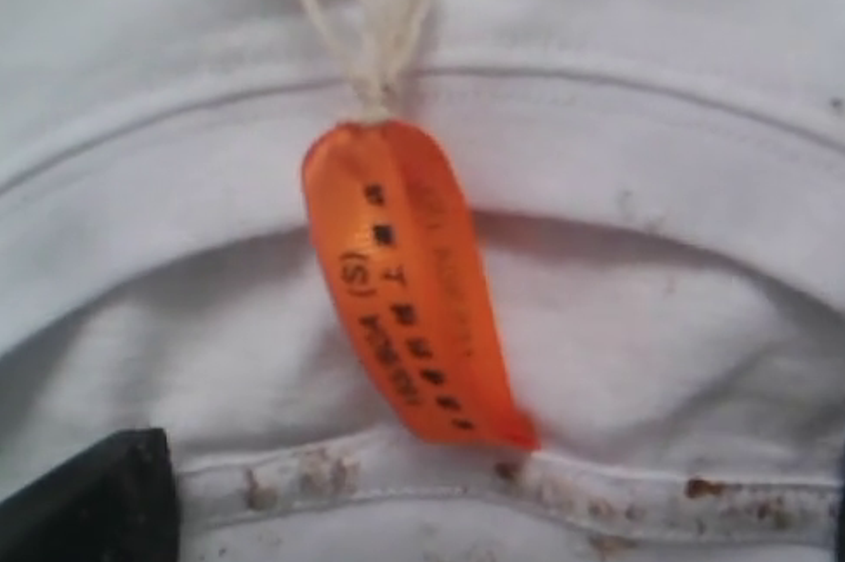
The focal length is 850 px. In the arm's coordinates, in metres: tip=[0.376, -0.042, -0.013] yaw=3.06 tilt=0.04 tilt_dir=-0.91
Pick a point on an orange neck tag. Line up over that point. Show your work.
Orange neck tag: pixel (393, 235)
Spot straight below the gripper: (518, 485)
Gap right in the image ≈ -0.014 m
Gap up in the image ≈ 0.041 m
Image right, in the arm's axes = (cos(yaw), sin(yaw)) = (cos(3.06), sin(3.06)) = (-0.997, 0.082)
Image up, in the arm's axes = (-sin(yaw), cos(yaw)) = (-0.082, -0.997)
Move = gap right × image right + gap up × image up = -0.014 × (-0.997, 0.082) + 0.041 × (-0.082, -0.997) = (0.011, -0.042) m
Target = tip + move = (0.376, -0.042) + (0.011, -0.042) = (0.387, -0.084) m
Length of the move = √(0.011² + (-0.042)²) = 0.043 m
Lined up before moving (within 0.02 m)? 0.043 ≥ 0.02, so no
